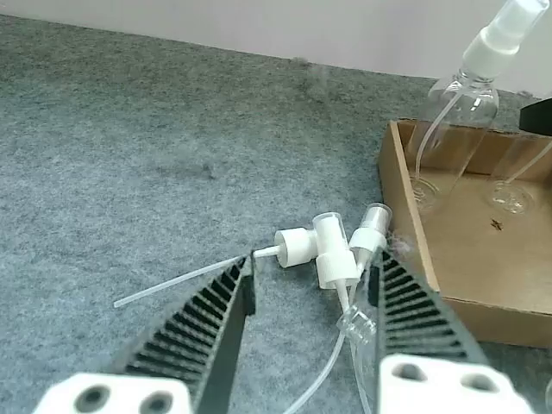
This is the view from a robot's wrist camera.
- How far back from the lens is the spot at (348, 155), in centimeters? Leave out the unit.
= 32.2
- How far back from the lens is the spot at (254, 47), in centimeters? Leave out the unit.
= 42.4
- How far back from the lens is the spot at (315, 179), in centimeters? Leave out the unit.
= 29.7
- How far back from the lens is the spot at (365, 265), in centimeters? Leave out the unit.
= 23.5
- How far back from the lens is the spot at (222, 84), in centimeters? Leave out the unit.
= 37.7
